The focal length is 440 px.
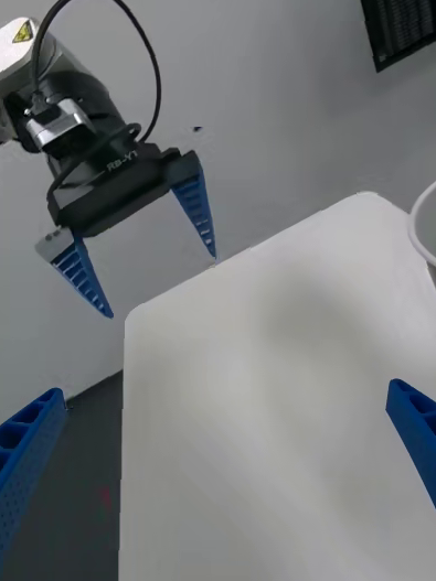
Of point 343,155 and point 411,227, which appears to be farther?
point 343,155

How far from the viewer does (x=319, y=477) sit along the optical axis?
0.488m

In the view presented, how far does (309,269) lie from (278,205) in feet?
3.510

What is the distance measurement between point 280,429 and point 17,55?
0.520 meters

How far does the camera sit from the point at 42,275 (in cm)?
173.4

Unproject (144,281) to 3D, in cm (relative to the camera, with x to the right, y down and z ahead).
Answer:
(-31.1, -3.9, 184.5)

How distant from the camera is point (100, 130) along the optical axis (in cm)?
39.4

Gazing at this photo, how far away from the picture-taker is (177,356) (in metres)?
0.766

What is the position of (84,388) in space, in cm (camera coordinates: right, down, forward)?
(-61.8, 45.4, 204.5)

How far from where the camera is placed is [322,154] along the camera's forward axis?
173.6 cm

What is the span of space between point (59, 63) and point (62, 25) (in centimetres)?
113.9

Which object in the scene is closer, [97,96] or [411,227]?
[411,227]

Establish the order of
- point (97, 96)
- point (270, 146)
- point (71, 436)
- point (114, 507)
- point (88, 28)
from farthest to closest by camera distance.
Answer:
point (71, 436) > point (270, 146) > point (114, 507) > point (88, 28) > point (97, 96)

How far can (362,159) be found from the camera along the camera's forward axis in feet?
5.849

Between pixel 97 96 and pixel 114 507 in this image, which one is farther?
pixel 114 507

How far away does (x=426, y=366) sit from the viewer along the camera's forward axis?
0.532 m

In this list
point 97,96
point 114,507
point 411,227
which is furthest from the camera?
point 114,507

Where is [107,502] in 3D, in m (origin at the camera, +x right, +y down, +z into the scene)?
(-0.380, 0.731, 1.532)

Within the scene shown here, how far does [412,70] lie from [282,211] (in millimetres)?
748

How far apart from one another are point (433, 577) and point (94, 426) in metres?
1.681

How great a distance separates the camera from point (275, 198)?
5.875ft

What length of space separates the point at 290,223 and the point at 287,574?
5.126 feet

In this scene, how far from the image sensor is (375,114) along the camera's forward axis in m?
1.697
